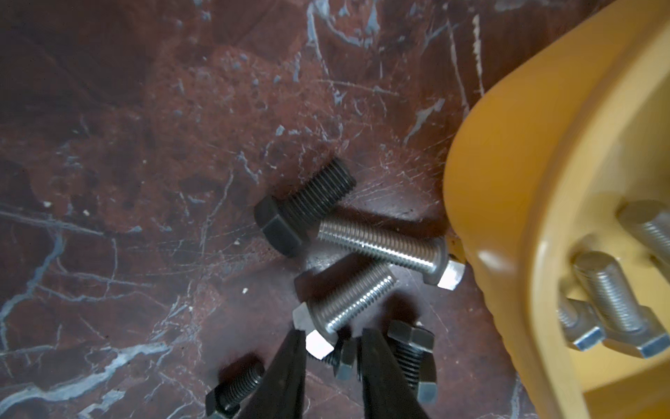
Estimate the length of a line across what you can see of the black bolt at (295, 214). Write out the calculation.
Actual size ≈ 3.9 cm
Opposite edges: (265, 236), (351, 177)
Size in pixels = sqrt((351 - 265)^2 + (236 - 177)^2) = 104 px
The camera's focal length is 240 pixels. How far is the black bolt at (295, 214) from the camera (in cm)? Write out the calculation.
Distance = focal length * actual size / size in pixels = 240 * 3.9 / 104 = 9.0 cm
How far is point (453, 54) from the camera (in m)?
0.093
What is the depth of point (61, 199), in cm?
10.2
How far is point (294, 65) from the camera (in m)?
0.091
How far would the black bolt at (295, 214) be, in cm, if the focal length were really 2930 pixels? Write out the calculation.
Distance = focal length * actual size / size in pixels = 2930 * 3.9 / 104 = 109.9 cm
